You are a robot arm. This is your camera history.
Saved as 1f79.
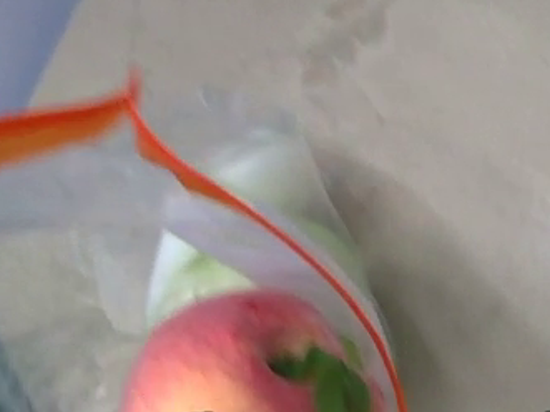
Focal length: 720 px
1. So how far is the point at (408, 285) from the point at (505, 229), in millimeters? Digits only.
52
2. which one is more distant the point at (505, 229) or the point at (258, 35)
point at (258, 35)
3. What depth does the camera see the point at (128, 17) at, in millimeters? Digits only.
543
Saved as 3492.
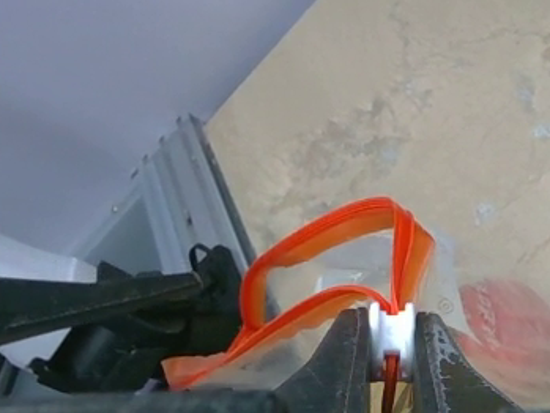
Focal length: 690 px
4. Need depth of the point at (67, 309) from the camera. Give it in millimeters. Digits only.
218
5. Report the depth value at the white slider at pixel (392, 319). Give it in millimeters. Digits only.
139
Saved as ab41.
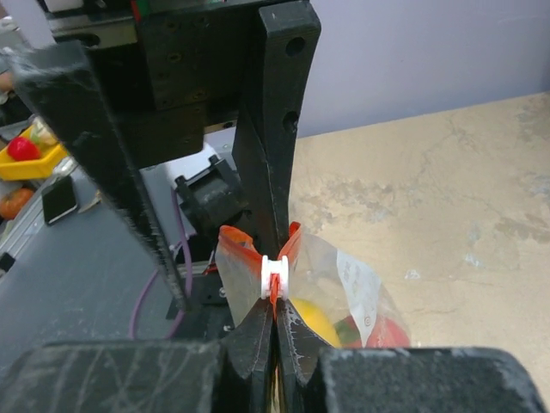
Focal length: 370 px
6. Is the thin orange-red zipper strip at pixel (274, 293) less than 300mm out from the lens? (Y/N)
Y.
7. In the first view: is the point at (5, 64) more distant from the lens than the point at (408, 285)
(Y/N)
Y.
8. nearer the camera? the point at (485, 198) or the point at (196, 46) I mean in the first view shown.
point at (485, 198)
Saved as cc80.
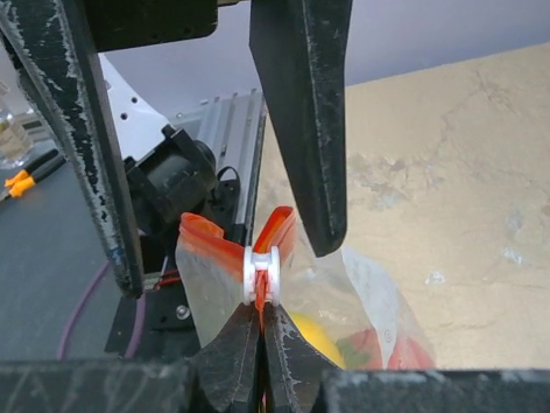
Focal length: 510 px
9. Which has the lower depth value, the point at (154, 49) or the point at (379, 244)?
point at (379, 244)
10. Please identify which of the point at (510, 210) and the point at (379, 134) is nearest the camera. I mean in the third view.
point at (510, 210)
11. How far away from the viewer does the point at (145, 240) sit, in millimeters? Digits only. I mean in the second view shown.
749
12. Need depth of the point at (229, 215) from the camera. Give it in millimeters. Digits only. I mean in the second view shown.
655
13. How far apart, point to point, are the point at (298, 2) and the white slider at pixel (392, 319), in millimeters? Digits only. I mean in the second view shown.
627
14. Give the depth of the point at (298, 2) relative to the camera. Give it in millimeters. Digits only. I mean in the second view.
719
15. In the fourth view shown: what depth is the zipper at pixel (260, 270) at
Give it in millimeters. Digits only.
136
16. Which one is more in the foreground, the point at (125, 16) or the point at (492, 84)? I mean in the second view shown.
point at (492, 84)
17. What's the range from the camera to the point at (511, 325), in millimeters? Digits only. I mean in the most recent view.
404
